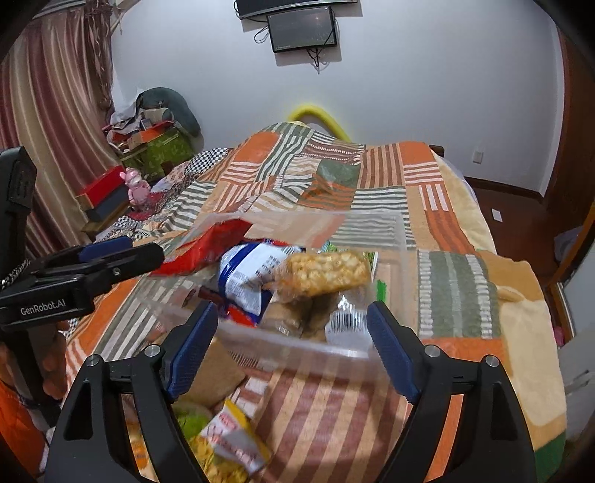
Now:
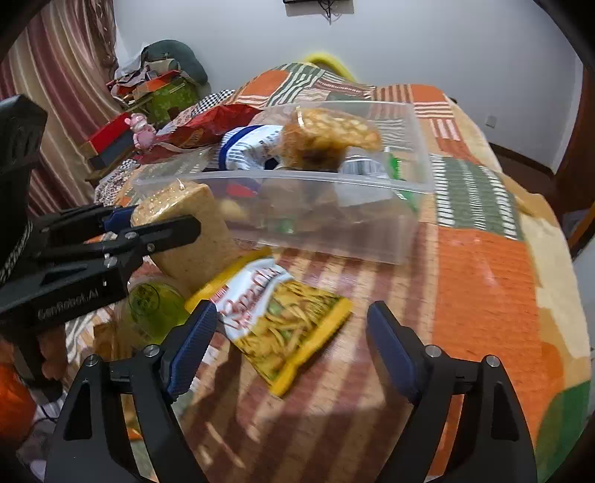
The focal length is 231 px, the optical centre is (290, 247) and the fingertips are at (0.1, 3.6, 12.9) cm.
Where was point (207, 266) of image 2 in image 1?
[219, 389]
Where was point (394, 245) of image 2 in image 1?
[375, 369]
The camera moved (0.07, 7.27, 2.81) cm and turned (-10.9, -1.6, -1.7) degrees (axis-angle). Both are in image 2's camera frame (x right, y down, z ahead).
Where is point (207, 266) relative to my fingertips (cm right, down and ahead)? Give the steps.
In image 1: (219, 389)
Lens distortion: too large to triangulate
Estimated depth ≈ 15.2 cm
Right of the camera ≈ -5.7 cm
Down from the camera ≈ 1.4 cm
From the fingertips = (right, down, depth) − fingertips = (-5.7, 1.4, 15.2) − (0.1, 3.6, 12.9) = (-5.8, -2.2, 2.3) cm
Between the fingers? no
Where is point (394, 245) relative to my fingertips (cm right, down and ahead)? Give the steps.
In image 1: (375, 369)
Lens distortion: too large to triangulate
Estimated depth ≈ 13.8 cm
Right of the camera ≈ 6.7 cm
Down from the camera ≈ -0.1 cm
From the fingertips = (right, down, depth) − fingertips = (6.7, -0.1, 13.8) − (0.1, 3.6, 12.9) = (6.6, -3.7, 0.9) cm
Between the fingers? no
